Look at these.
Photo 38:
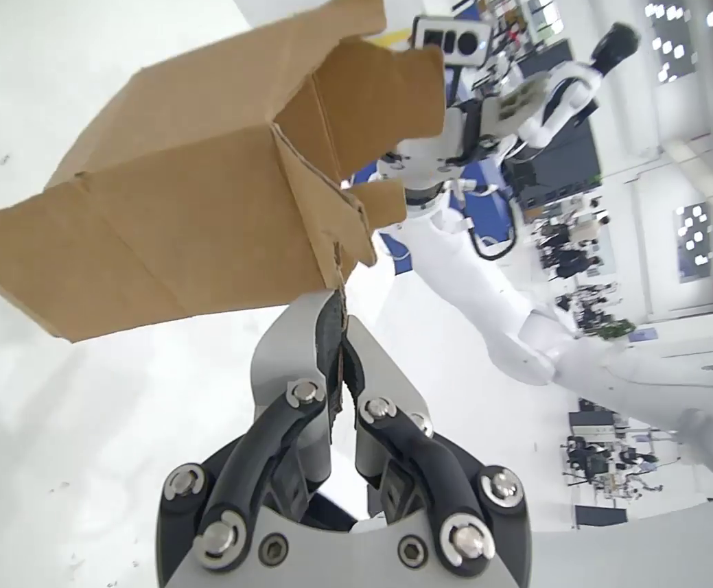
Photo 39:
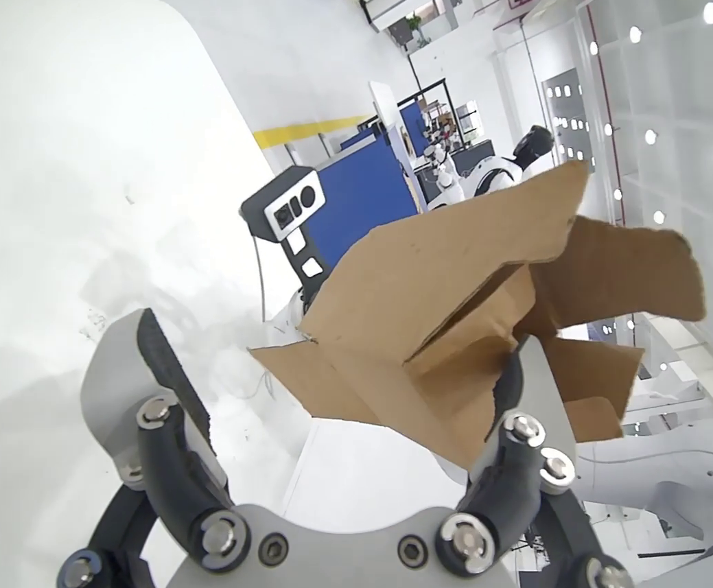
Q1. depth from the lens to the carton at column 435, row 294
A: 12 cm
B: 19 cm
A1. A

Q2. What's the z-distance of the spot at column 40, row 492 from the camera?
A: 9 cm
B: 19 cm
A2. B

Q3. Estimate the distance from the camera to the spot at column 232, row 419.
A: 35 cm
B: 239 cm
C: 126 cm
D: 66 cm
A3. A

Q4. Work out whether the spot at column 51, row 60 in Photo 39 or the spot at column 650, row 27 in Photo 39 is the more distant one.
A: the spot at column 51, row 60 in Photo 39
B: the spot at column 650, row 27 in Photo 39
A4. B

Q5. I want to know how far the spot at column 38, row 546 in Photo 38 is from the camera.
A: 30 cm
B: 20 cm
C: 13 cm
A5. B

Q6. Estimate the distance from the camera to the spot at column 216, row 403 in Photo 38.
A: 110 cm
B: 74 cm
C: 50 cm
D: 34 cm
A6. D

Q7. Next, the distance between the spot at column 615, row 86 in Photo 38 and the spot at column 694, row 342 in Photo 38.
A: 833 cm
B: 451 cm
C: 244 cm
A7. B

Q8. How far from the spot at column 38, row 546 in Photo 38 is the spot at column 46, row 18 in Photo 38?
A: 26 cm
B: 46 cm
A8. B

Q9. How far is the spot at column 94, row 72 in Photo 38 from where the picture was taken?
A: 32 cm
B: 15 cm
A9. A

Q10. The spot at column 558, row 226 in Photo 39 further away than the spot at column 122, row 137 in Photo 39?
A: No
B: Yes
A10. A

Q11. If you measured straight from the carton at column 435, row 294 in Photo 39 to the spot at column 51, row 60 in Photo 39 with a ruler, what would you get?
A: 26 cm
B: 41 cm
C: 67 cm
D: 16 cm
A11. B

